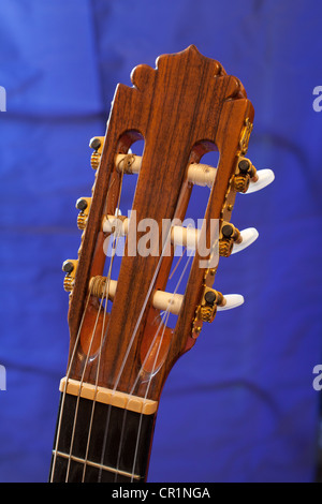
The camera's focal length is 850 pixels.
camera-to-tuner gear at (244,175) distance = 0.45 metres
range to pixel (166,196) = 0.47 metres
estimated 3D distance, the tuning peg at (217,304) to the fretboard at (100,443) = 0.10 metres
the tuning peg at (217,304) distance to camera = 0.46 metres
